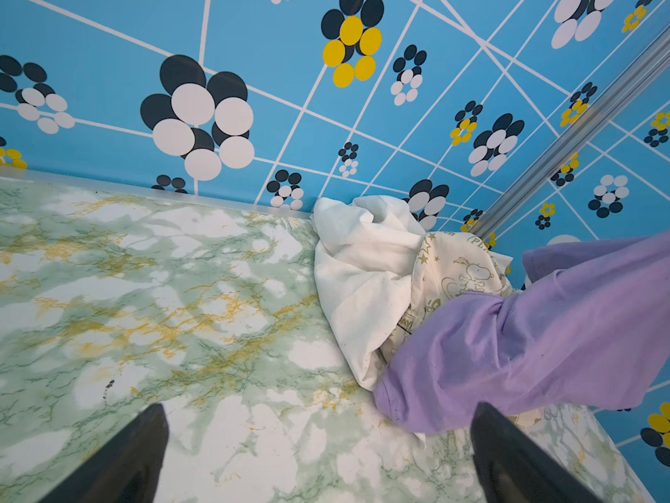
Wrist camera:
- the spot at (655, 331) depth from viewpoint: 30.9 centimetres
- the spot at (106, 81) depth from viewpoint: 35.9 centimetres
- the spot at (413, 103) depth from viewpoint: 53.0 centimetres
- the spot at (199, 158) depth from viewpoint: 47.0 centimetres
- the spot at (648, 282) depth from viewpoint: 29.1 centimetres
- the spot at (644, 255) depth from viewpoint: 29.4 centimetres
